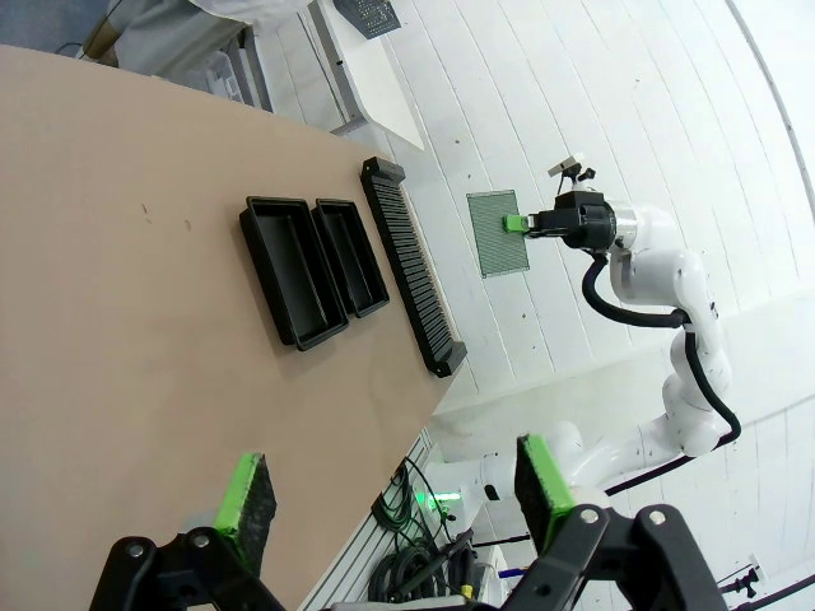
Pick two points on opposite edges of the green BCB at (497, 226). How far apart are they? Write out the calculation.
Physical size ~ 11.5 cm
Edges: (491, 191), (506, 272)
Size in the image = sqrt((506 - 491)**2 + (272 - 191)**2) = 82 px
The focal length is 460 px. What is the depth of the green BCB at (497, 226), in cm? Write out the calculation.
Distance from the camera = focal length * physical size / size in the image = 460 * 11.5 / 82 = 64.5 cm
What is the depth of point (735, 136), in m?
1.617
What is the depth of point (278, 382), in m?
0.495
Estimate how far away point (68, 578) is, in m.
0.206
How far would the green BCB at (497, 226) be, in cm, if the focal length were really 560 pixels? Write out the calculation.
Distance from the camera = focal length * physical size / size in the image = 560 * 11.5 / 82 = 78.5 cm
